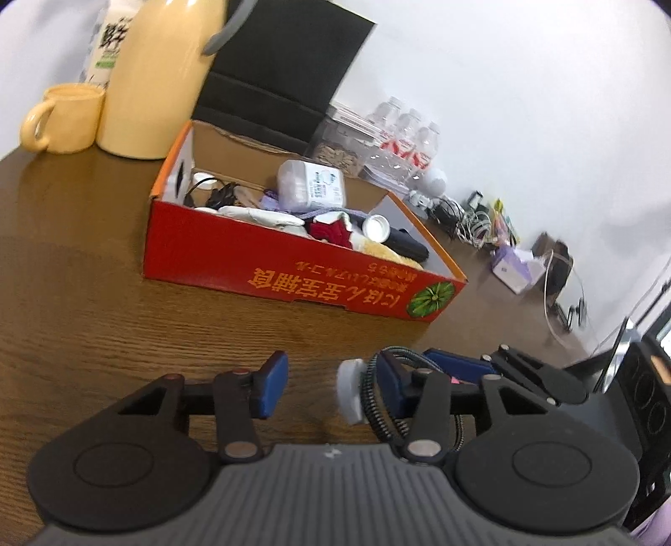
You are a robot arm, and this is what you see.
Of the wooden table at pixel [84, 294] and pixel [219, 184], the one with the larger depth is pixel [219, 184].
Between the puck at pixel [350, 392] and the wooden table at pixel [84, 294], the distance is 0.193 metres.
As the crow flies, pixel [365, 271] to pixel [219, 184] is 0.242 metres.
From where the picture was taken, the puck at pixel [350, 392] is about 0.163 metres away.
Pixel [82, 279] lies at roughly 0.177 metres from the camera.
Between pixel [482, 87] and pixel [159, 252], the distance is 0.827 metres.
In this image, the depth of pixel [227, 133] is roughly 0.353 metres.
